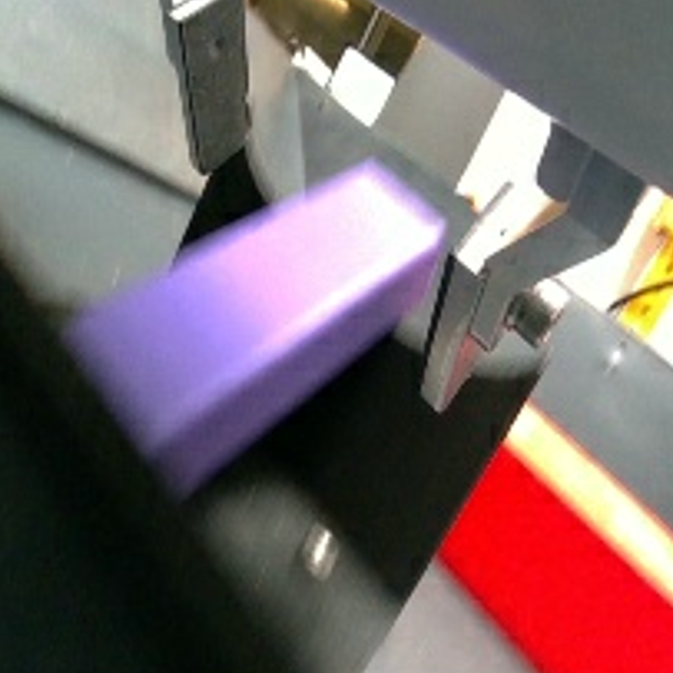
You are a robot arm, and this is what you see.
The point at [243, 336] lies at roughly 112 mm from the camera.
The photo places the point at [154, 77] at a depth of 398 mm.
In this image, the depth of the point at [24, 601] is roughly 85 mm.
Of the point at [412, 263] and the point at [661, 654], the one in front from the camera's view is the point at [412, 263].
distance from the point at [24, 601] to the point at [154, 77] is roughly 375 mm
